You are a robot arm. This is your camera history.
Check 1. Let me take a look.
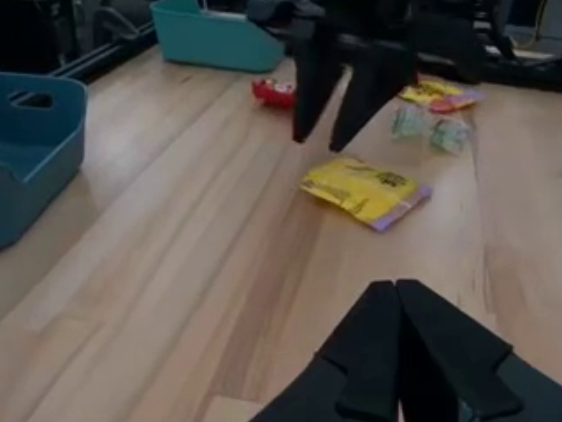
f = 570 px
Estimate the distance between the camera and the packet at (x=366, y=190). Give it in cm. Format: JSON {"answer_cm": 42}
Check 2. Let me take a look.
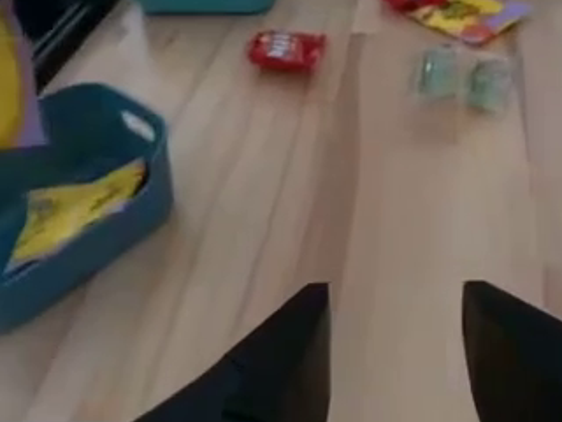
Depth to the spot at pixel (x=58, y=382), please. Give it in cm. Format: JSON {"answer_cm": 30}
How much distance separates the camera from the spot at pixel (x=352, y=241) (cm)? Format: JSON {"answer_cm": 34}
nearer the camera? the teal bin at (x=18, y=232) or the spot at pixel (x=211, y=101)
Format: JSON {"answer": "teal bin at (x=18, y=232)"}
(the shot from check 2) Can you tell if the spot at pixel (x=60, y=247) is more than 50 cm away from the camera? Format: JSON {"answer": false}
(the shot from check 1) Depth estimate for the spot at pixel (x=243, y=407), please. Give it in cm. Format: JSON {"answer_cm": 26}
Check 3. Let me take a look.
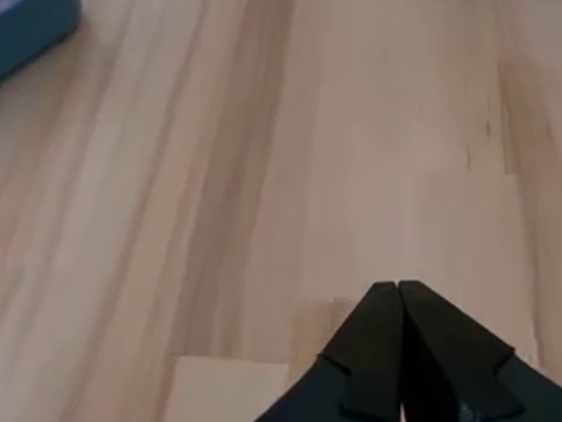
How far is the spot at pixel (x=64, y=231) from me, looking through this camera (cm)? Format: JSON {"answer_cm": 25}
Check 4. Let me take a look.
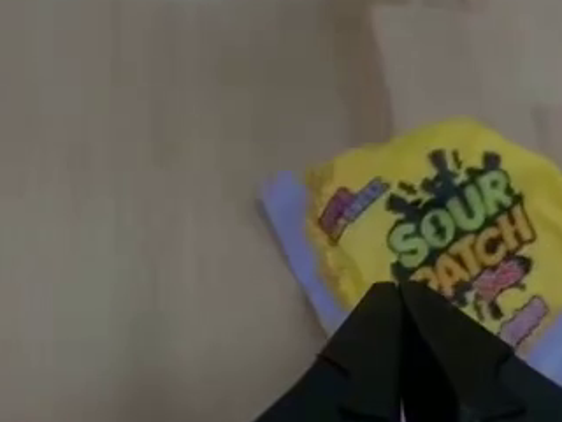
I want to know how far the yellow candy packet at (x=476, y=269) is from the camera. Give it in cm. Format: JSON {"answer_cm": 13}
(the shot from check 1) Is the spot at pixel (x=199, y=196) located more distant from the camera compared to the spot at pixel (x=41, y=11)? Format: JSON {"answer": false}
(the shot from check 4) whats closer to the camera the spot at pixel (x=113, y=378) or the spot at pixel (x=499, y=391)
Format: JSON {"answer": "spot at pixel (x=499, y=391)"}
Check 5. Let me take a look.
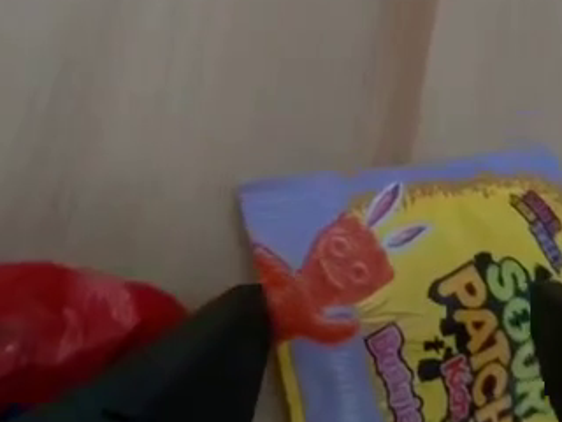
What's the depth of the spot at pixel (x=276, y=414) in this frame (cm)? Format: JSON {"answer_cm": 10}
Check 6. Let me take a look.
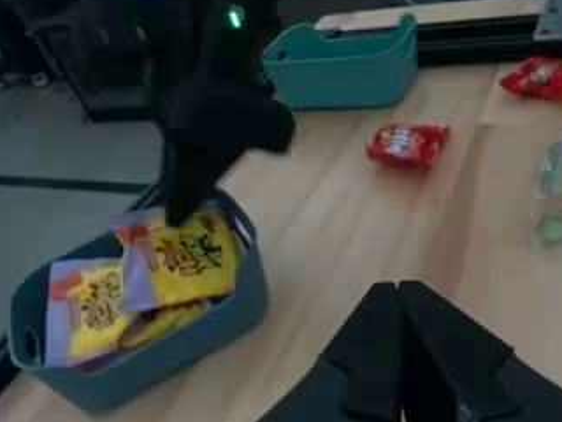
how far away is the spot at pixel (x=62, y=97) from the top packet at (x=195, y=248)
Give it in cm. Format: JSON {"answer_cm": 347}
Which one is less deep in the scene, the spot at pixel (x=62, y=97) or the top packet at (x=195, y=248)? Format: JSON {"answer": "top packet at (x=195, y=248)"}
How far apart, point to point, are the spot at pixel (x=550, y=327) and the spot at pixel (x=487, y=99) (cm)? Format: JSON {"answer_cm": 27}
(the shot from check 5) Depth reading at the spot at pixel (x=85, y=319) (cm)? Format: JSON {"answer_cm": 9}
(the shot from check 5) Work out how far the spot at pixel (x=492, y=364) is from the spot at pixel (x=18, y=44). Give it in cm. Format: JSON {"answer_cm": 10}
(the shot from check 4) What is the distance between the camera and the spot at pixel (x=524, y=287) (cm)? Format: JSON {"answer_cm": 13}
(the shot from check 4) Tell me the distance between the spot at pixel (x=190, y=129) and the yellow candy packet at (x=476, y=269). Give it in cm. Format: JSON {"answer_cm": 8}
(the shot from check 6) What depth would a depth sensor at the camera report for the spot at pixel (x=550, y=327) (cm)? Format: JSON {"answer_cm": 30}
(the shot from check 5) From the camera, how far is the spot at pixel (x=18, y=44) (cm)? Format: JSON {"answer_cm": 9}
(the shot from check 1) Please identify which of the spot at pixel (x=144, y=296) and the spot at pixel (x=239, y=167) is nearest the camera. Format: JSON {"answer": "spot at pixel (x=144, y=296)"}
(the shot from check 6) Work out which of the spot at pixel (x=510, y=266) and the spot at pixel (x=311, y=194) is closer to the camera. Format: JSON {"answer": "spot at pixel (x=510, y=266)"}
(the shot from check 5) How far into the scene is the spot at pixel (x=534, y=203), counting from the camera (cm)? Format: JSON {"answer_cm": 12}
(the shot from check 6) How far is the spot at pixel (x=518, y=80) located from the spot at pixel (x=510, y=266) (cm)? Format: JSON {"answer_cm": 23}
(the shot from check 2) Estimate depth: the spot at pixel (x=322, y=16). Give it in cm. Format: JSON {"answer_cm": 54}
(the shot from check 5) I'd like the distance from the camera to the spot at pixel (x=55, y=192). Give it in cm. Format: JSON {"answer_cm": 9}
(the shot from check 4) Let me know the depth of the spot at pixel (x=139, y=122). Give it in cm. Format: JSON {"answer_cm": 14}
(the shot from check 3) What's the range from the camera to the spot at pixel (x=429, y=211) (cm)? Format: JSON {"answer_cm": 24}
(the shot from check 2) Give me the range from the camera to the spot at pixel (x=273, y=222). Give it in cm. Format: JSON {"answer_cm": 36}
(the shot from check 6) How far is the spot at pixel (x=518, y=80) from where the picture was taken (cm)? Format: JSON {"answer_cm": 50}
